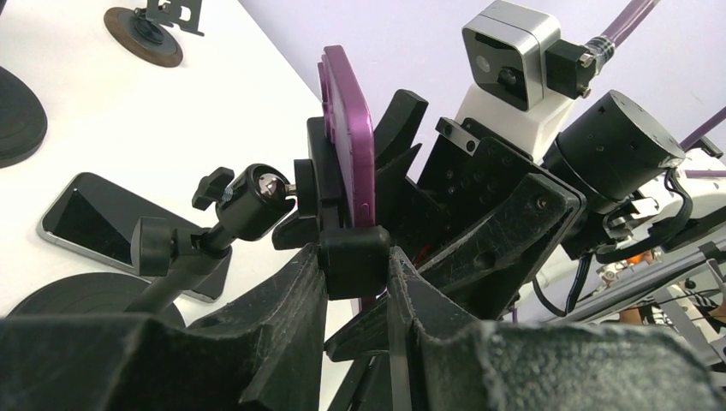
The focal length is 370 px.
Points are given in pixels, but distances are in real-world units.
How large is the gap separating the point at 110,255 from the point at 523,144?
0.304m

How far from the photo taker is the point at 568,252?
28.5 cm

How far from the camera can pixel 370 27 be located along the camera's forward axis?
2.471 feet

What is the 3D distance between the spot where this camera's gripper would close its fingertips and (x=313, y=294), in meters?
0.040

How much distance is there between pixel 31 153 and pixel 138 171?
80mm

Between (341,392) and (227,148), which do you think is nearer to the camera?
(341,392)

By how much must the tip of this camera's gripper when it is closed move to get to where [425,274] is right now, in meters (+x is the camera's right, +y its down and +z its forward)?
(0.031, 0.012, 0.017)

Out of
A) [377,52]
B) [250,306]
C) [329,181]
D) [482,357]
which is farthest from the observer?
[377,52]

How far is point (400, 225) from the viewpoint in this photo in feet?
0.702

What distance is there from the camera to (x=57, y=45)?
1.223ft

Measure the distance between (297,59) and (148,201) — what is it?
0.580m

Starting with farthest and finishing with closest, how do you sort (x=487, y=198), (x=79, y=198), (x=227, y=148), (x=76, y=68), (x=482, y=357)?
(x=227, y=148), (x=76, y=68), (x=79, y=198), (x=487, y=198), (x=482, y=357)

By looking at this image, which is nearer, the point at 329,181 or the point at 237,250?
the point at 329,181

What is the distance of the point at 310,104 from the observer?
2.458ft

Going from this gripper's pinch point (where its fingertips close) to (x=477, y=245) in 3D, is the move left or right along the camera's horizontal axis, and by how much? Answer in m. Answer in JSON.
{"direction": "right", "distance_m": 0.053}

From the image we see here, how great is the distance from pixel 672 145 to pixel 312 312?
224mm

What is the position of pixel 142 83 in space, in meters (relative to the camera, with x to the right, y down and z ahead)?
(-0.264, -0.148, 0.431)

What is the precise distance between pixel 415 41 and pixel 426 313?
75.2cm

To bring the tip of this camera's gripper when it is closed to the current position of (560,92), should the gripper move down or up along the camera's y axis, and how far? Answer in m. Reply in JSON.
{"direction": "up", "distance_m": 0.072}

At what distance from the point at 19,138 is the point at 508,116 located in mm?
350

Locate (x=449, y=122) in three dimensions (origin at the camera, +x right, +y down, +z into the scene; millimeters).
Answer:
(47, -50, 214)

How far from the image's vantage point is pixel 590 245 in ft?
0.908

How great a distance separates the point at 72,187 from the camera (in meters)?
0.294

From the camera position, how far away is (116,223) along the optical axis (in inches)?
11.97

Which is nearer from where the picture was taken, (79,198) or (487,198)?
(487,198)

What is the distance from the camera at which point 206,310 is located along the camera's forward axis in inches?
12.87

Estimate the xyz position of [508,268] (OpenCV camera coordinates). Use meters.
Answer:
(0.064, 0.027, 0.169)
